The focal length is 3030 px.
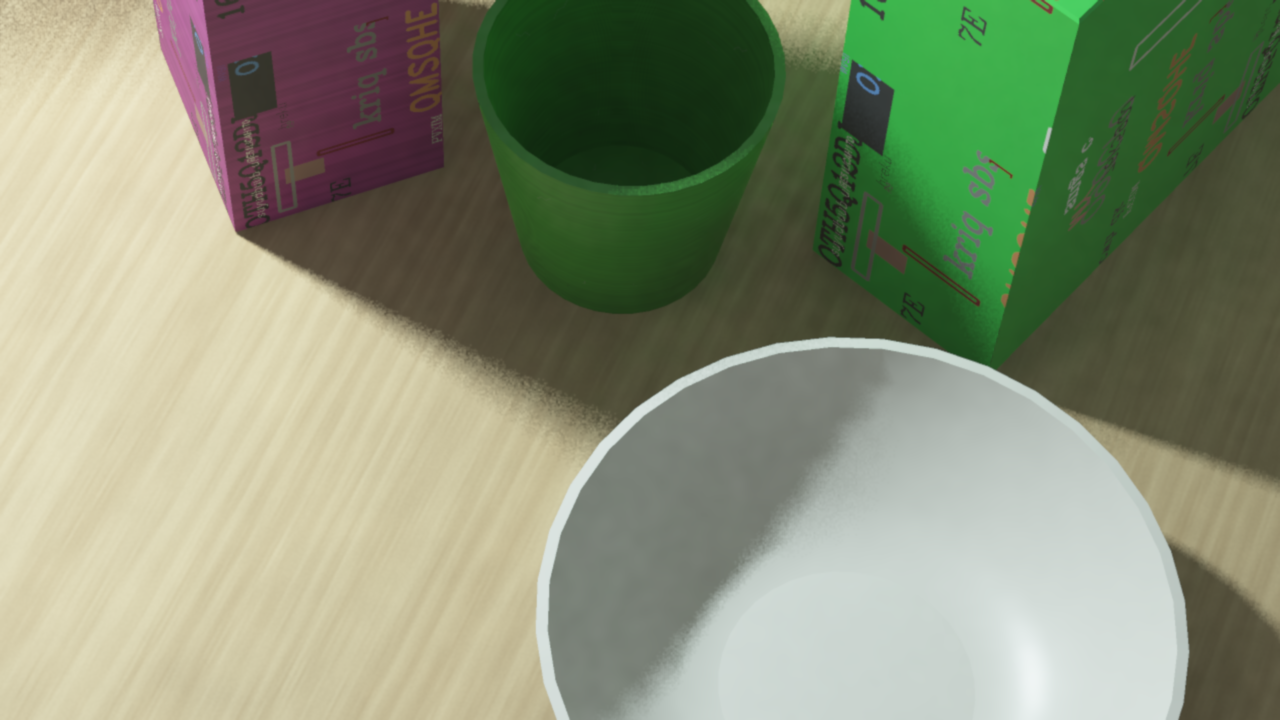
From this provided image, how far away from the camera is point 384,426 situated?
858 millimetres

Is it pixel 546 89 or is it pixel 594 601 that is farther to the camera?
pixel 546 89

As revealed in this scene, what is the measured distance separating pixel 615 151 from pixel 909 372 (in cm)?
13.1

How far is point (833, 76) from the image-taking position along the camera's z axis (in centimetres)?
92.7

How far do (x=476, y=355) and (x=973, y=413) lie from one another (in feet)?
0.48

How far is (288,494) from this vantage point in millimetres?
845

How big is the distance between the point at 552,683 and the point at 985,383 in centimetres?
14.8

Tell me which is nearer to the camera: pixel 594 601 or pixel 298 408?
pixel 594 601

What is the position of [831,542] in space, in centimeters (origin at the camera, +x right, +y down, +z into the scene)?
(5.3, 5.1, 83.8)

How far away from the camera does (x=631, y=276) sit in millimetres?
855

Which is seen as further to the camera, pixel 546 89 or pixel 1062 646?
pixel 546 89

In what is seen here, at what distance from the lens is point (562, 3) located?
85.6cm

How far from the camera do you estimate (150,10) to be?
0.93m

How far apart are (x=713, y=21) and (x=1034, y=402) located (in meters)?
0.14

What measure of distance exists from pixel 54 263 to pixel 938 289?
0.26 meters

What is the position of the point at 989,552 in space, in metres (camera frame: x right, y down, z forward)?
(0.096, 0.053, 0.831)

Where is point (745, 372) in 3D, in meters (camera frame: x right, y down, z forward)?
(0.029, 0.003, 0.820)

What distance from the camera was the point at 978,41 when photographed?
0.76 meters

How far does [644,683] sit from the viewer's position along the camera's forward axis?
807 millimetres

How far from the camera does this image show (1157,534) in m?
0.80

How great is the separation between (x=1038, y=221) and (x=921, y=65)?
0.185 ft
